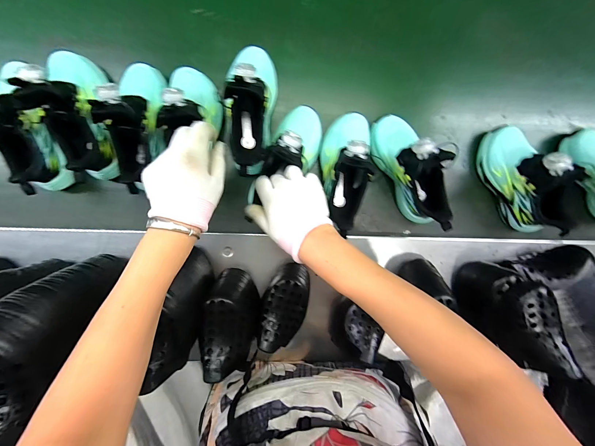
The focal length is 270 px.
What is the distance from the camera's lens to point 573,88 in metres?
0.482

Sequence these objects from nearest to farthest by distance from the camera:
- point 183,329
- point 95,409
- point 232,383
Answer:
1. point 95,409
2. point 183,329
3. point 232,383

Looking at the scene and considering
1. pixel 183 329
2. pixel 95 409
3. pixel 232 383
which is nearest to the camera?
pixel 95 409

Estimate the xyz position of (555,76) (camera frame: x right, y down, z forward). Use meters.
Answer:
(0.460, -0.260, 0.476)

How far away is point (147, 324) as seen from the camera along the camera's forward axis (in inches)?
10.55

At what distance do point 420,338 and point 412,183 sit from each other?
24.0 centimetres

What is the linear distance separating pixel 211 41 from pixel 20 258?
496 mm

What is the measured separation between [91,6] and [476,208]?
78.5 cm

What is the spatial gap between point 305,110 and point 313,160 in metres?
0.082

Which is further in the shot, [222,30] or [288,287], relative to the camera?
[222,30]

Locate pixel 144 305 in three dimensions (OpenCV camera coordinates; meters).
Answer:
(-0.150, 0.081, 0.263)

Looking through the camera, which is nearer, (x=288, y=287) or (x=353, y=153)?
(x=353, y=153)

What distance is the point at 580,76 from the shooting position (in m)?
0.476

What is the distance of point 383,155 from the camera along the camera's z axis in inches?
17.67

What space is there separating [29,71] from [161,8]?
24.0 centimetres

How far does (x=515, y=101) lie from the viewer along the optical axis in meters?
0.487

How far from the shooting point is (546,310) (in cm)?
38.6

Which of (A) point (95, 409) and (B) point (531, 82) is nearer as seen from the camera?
(A) point (95, 409)

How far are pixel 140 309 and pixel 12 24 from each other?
550 millimetres

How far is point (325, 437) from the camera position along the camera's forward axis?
26.6 cm

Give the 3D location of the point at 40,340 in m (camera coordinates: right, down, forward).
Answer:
(-0.294, 0.135, 0.306)

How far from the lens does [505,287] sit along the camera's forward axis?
16.34 inches

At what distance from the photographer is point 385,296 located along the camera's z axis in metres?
0.281
